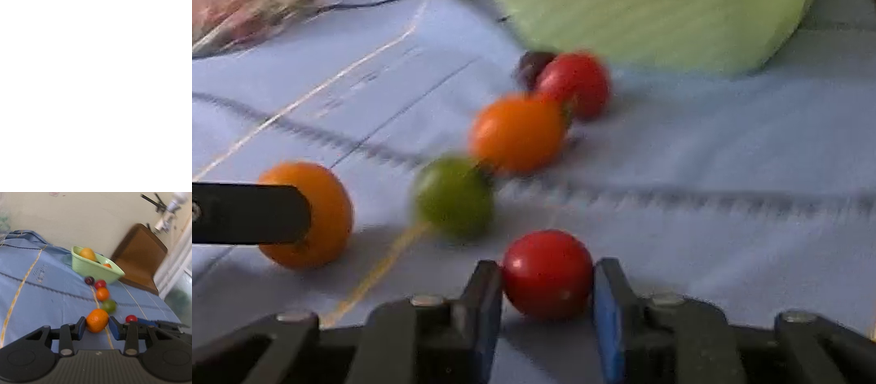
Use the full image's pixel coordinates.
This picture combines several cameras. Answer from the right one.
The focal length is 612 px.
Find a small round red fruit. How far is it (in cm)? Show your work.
Location: (548, 273)
Opposite edges: (547, 229), (547, 321)
Size in pixels = 321 − 229 = 92 px
True size ≈ 2.3 cm
Distance from the camera = focal length × true size ÷ size in pixels = 612 × 2.3 ÷ 92 = 15.3 cm
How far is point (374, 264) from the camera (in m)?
0.20
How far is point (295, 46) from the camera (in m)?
0.44
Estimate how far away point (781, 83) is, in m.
0.25
